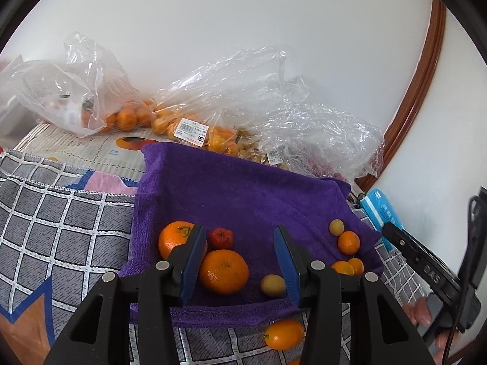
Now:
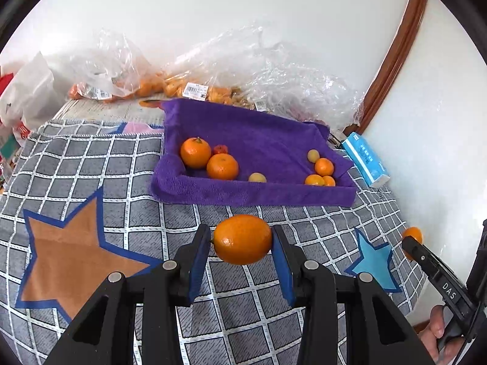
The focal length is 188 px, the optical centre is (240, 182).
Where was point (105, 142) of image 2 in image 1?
[60, 200]
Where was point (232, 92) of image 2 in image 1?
[238, 135]
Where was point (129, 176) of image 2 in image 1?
[85, 271]
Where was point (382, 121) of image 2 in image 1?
[397, 169]
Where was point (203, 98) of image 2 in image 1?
[201, 142]
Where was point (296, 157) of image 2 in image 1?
[318, 232]
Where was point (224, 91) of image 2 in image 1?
[228, 134]
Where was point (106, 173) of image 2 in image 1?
[56, 257]
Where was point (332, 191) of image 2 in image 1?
hidden
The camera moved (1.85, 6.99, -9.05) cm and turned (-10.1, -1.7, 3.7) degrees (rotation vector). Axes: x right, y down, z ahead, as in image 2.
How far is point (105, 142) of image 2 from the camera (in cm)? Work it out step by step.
Same point in image 1: (60, 200)
Lens distortion: too large to triangulate
Depth ~ 23.1 cm
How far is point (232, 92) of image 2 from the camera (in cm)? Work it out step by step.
Same point in image 1: (238, 135)
Lens distortion: too large to triangulate
Depth ~ 43.0 cm
